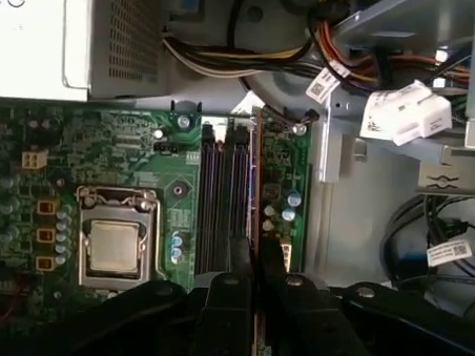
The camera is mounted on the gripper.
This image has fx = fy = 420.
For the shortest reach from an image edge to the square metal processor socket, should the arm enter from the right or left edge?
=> Left.
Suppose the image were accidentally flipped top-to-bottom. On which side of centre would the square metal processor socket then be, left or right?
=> Left.
